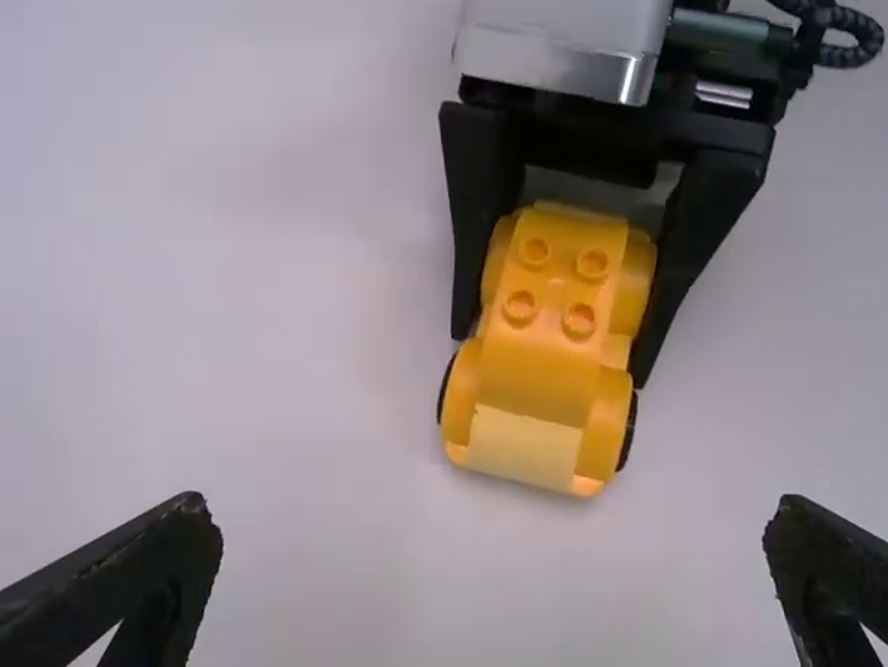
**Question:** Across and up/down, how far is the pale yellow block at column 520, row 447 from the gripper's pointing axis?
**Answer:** right 0.009 m, down 0.040 m

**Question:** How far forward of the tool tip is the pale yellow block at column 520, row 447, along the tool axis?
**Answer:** 0.070 m

